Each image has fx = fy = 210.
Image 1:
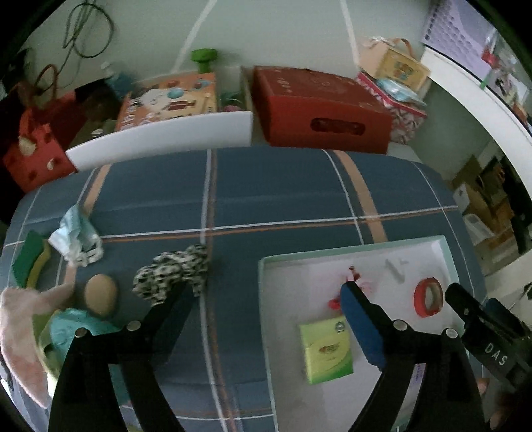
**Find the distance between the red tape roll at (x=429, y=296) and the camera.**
21.0 cm.

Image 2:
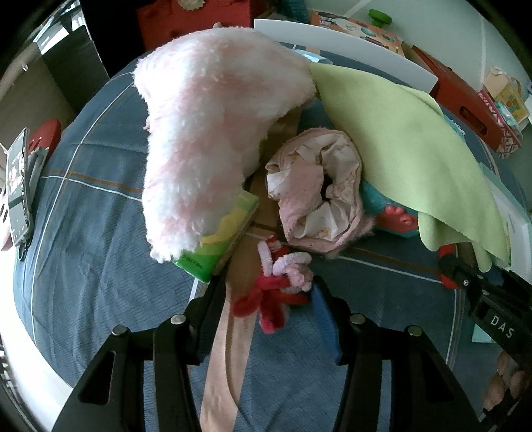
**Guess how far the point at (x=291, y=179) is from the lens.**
11.3 cm.

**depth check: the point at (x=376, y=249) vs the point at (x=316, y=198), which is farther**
The point at (x=376, y=249).

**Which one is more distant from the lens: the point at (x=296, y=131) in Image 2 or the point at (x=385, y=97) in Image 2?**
The point at (x=296, y=131) in Image 2.

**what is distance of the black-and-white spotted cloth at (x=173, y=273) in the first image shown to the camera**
15.9 cm.

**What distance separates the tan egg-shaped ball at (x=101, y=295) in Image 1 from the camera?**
16.4 cm.

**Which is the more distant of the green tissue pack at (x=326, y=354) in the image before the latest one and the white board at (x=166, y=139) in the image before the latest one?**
The white board.

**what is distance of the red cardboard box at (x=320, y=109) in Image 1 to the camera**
36.5 cm.

